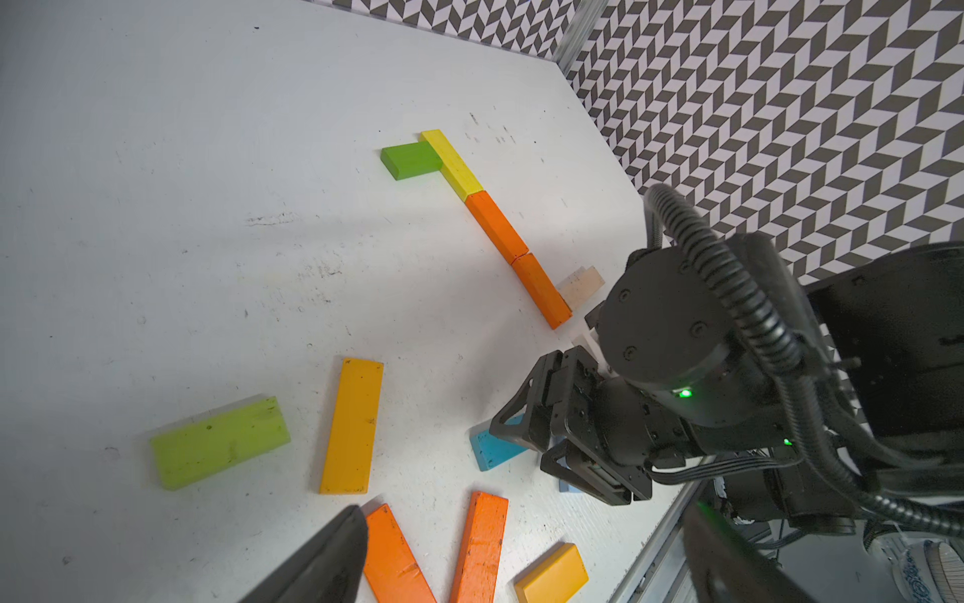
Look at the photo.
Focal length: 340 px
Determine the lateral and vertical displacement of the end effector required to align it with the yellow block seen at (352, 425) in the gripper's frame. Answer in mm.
left: 112 and down: 87

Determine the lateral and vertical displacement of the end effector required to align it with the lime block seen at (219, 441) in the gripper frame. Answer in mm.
left: 175 and down: 66

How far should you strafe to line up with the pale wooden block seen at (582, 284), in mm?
right: 101

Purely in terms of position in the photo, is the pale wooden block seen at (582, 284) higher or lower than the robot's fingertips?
Higher

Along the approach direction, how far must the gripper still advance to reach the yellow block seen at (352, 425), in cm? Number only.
12.2

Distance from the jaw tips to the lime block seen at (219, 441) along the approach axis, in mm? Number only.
89

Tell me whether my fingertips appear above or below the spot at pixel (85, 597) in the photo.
Above

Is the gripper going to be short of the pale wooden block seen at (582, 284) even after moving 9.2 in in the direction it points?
Yes

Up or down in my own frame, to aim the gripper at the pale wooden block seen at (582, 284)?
down

